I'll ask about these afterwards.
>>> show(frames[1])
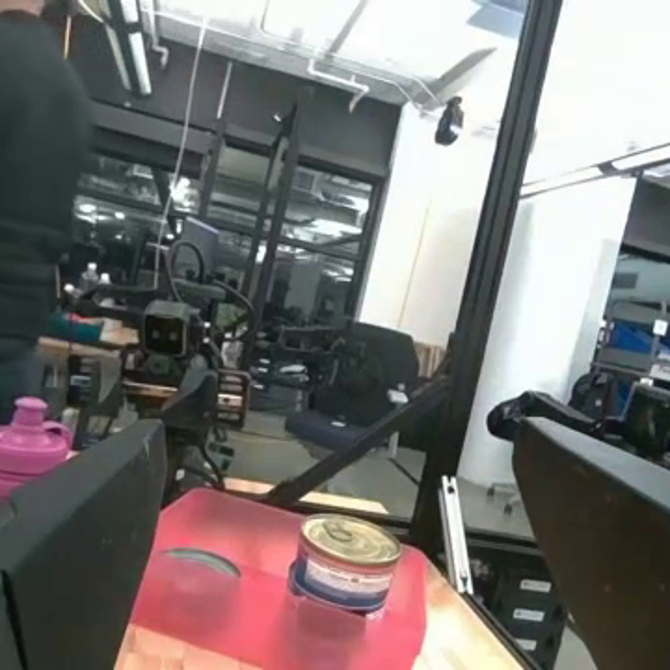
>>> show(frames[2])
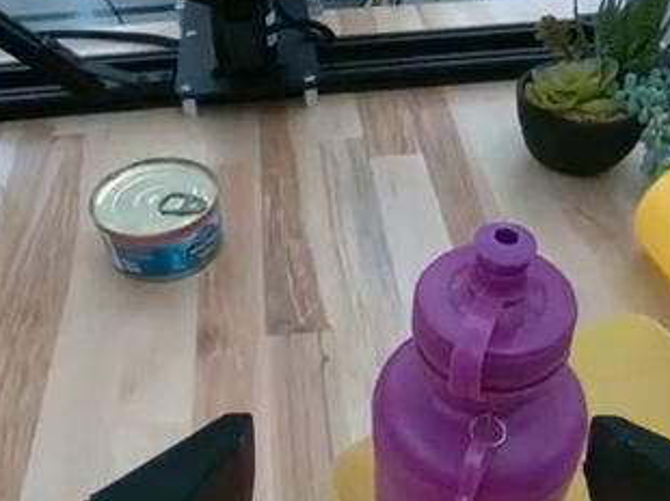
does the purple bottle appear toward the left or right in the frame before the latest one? Left
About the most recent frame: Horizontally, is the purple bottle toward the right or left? Right
